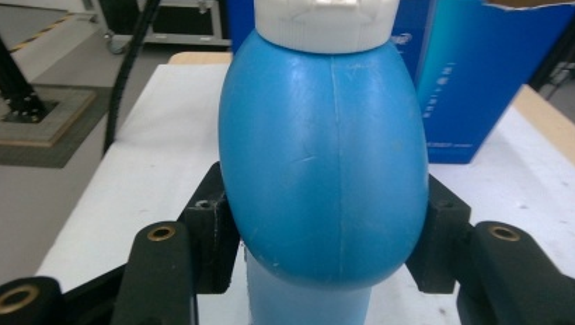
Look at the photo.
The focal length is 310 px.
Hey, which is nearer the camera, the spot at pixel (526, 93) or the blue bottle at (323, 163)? It looks like the blue bottle at (323, 163) is nearer.
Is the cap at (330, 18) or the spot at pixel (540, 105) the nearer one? The cap at (330, 18), it seems.
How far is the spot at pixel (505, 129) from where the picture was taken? Its depth is about 37.7 cm.
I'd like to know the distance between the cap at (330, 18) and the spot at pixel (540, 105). Approximately 55.8 cm.
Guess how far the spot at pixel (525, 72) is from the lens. Roughly 24.8 cm.
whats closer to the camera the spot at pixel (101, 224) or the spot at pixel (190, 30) That's the spot at pixel (101, 224).
